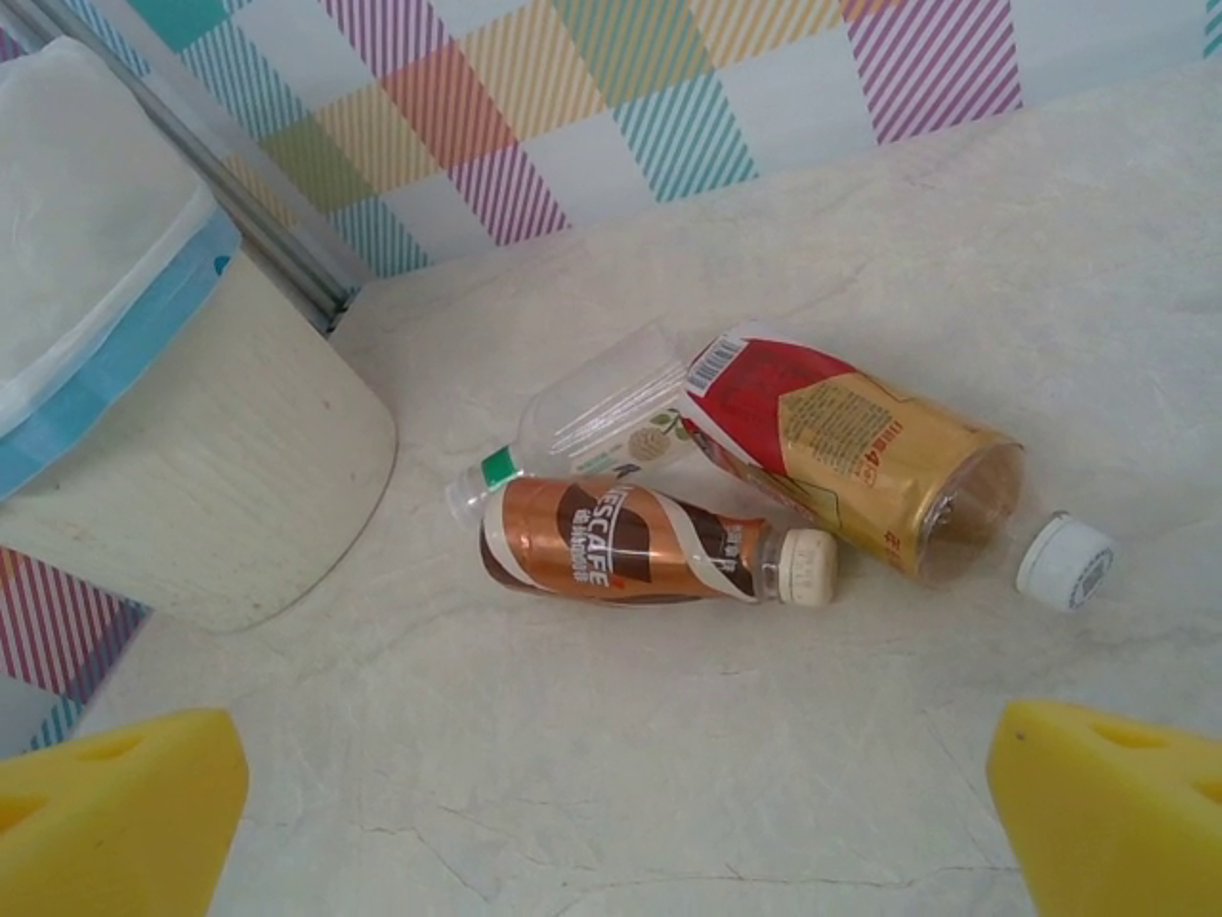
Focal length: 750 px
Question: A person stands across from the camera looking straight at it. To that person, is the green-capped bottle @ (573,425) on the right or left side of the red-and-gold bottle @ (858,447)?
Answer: right

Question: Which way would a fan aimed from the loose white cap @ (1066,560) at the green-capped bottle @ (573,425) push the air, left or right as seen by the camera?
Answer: left

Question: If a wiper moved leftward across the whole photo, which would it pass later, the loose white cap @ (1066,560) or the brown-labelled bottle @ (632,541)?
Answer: the brown-labelled bottle

